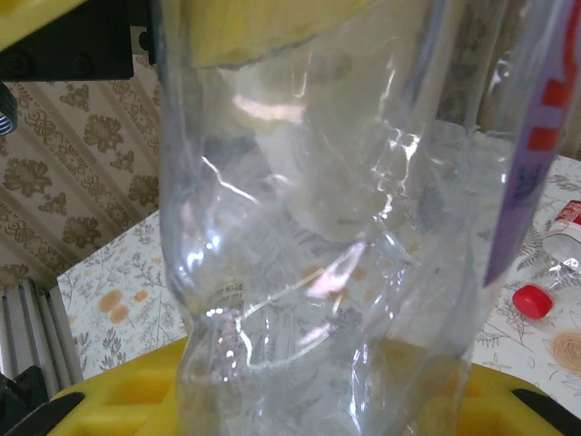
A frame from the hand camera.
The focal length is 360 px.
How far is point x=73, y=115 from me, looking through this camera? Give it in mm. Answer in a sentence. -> Measured from the camera, point x=73, y=115 is 591 mm away.
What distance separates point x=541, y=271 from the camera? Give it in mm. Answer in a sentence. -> Seen from the camera, point x=541, y=271 lies at a depth of 403 mm.
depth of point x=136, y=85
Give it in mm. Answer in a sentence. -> The range from the camera to point x=136, y=85 is 634 mm.
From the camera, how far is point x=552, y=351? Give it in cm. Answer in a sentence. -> The camera sees point x=552, y=351 at a depth of 34.3 cm.
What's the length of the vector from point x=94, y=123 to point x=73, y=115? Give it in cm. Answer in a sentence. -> The actual distance between point x=94, y=123 and point x=73, y=115 is close to 3.5 cm.
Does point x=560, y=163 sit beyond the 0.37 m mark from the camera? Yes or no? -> yes
